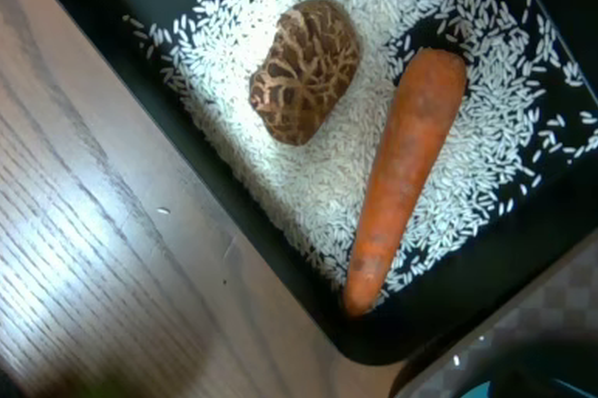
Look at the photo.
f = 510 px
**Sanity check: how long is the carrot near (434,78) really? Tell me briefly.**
Maybe 13.0 cm.

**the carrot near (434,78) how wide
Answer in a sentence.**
I'd estimate 2.4 cm.

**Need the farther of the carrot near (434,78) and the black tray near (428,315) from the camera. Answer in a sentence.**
The black tray is deeper.

